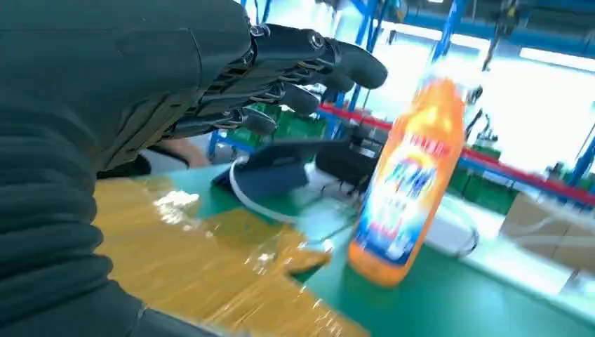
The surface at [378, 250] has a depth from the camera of 38.2 cm.
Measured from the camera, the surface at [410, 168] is 36.1 cm away.
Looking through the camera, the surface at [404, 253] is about 37.8 cm away.
